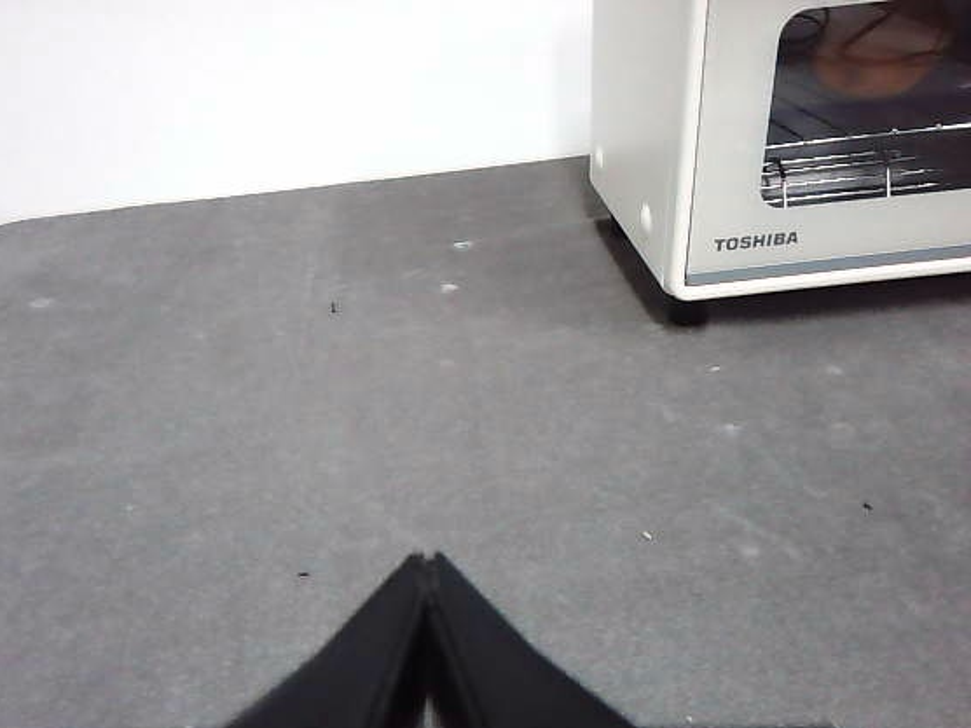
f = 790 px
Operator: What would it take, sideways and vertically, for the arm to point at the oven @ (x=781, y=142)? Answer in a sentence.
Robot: Centering the claw on the oven @ (x=781, y=142) means moving it 16.2 centimeters to the right and 6.3 centimeters up.
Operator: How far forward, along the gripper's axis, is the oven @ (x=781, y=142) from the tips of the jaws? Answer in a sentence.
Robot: The along-axis distance from the fingertips to the oven @ (x=781, y=142) works out to 28.2 centimeters.
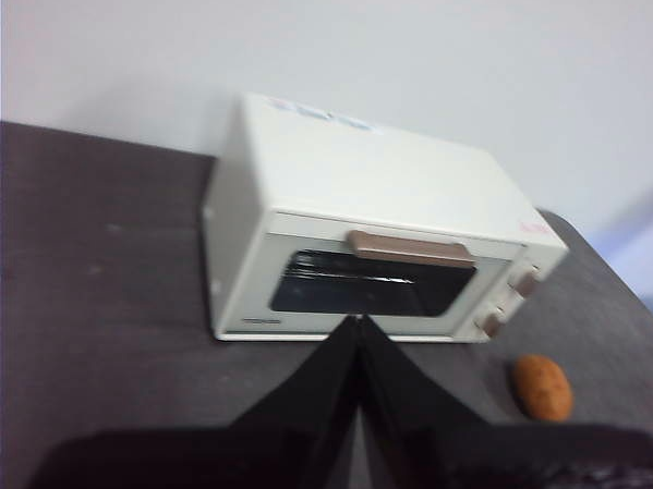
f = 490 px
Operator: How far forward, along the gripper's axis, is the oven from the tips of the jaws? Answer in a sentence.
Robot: The along-axis distance from the fingertips to the oven works out to 29.3 centimeters.
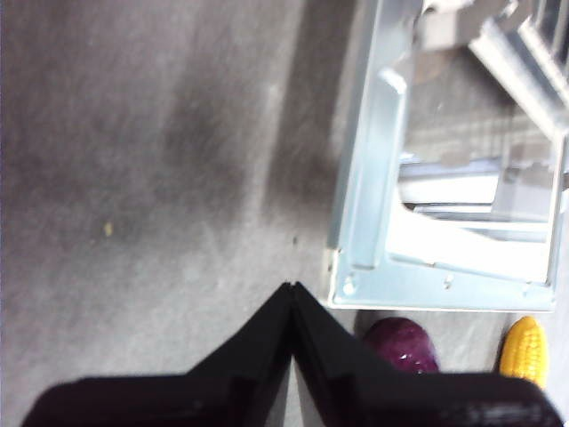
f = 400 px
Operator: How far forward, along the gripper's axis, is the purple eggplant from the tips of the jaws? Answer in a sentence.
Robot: The along-axis distance from the fingertips to the purple eggplant works out to 7.1 centimeters.
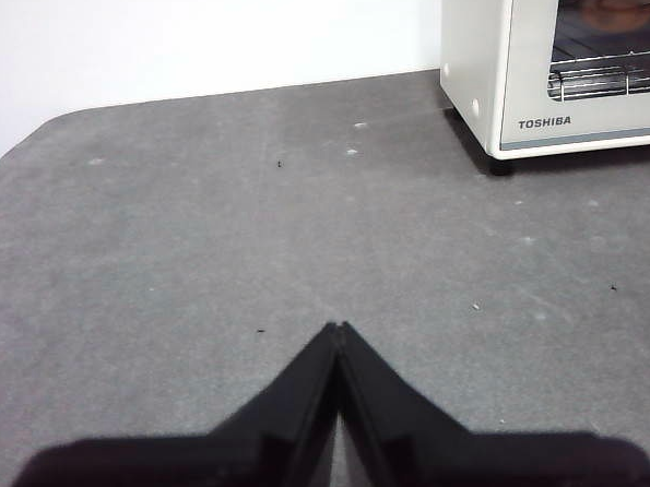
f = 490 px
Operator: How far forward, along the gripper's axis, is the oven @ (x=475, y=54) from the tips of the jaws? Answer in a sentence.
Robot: The along-axis distance from the fingertips to the oven @ (x=475, y=54) works out to 34.4 centimeters.
